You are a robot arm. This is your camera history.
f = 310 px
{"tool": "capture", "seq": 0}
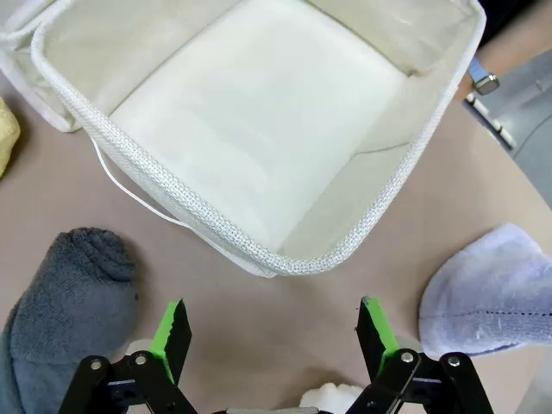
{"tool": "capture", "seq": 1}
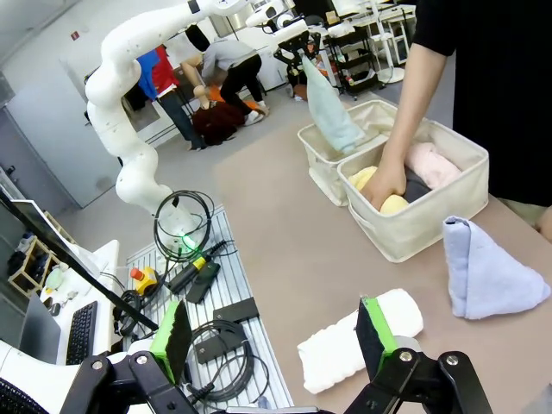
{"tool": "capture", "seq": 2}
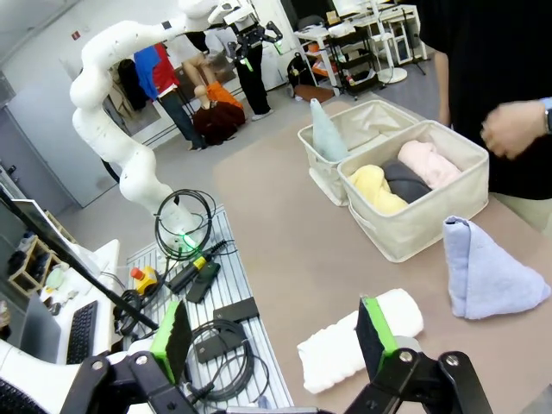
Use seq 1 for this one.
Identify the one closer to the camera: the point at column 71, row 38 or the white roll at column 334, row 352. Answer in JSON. {"result": "white roll at column 334, row 352"}
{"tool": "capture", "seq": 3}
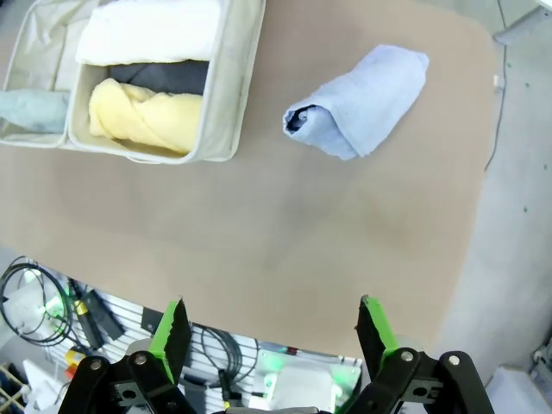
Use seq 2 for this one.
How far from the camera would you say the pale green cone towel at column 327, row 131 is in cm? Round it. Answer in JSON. {"result_cm": 79}
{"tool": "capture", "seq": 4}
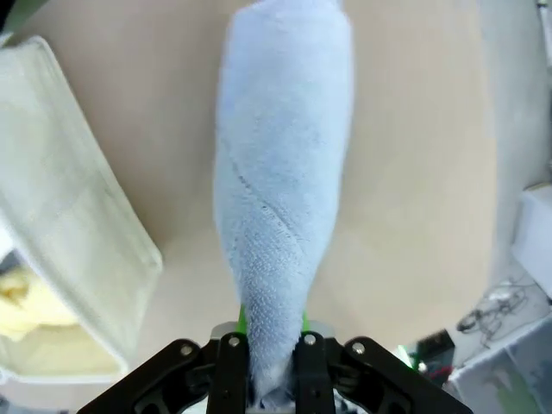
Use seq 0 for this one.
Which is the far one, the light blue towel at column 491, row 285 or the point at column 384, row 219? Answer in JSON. {"result": "point at column 384, row 219"}
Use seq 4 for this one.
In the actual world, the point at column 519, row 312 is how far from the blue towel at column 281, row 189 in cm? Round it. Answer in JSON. {"result_cm": 312}
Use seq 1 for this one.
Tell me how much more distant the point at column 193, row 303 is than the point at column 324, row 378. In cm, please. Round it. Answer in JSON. {"result_cm": 50}
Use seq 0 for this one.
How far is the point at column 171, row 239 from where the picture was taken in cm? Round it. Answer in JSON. {"result_cm": 24}
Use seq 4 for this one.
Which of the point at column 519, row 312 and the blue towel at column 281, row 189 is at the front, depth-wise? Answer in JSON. {"result": "blue towel at column 281, row 189"}
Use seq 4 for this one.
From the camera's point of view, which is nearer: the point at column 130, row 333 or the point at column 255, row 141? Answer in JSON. {"result": "point at column 255, row 141"}
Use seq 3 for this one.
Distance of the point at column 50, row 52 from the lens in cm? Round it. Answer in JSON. {"result_cm": 45}
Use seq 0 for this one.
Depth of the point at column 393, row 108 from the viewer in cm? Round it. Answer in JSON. {"result_cm": 29}
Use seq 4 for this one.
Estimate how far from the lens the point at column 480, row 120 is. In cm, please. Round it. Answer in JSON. {"result_cm": 27}
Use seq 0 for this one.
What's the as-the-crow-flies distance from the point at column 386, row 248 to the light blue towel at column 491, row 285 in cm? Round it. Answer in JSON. {"result_cm": 12}
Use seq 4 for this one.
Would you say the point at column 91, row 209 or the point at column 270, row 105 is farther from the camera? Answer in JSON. {"result": "point at column 91, row 209"}
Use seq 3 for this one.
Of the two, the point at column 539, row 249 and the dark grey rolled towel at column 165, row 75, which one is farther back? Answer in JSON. {"result": "point at column 539, row 249"}
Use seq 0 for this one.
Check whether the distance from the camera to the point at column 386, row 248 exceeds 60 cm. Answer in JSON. {"result": false}
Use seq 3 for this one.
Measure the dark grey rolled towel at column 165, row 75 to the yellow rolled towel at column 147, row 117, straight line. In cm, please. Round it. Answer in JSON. {"result_cm": 6}
